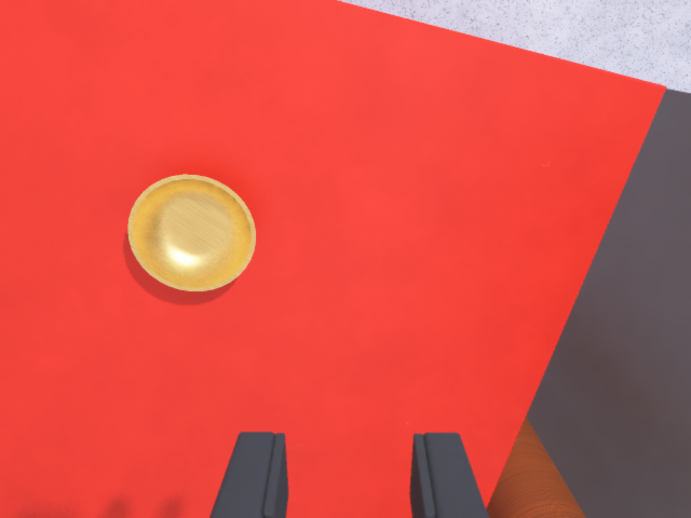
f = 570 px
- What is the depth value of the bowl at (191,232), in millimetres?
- 398 mm
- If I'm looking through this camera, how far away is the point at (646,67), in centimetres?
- 119.7 cm
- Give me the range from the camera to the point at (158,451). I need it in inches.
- 18.7 in
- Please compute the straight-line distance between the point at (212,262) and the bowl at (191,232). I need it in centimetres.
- 2.5 cm
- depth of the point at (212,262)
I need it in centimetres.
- 40.3 cm
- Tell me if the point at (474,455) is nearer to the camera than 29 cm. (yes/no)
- no
